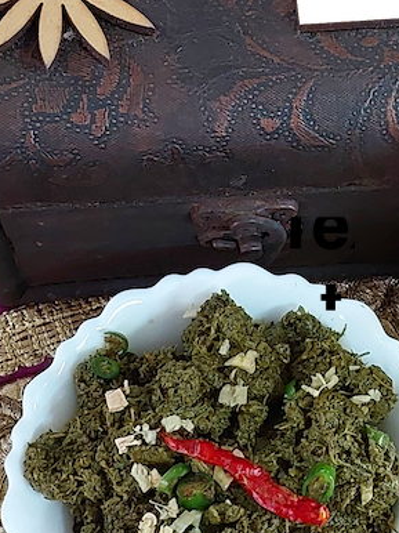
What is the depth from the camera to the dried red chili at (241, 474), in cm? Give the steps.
Edges: (163, 432), (320, 526)
Actual size across the line of sight ≈ 6.0 cm
Size in the image = √((320 − 163)² + (526 − 432)²) = 183 px
Focal length ≈ 760 px
Distance from the camera = focal length × actual size / size in the image = 760 × 6.0 / 183 = 24.9 cm
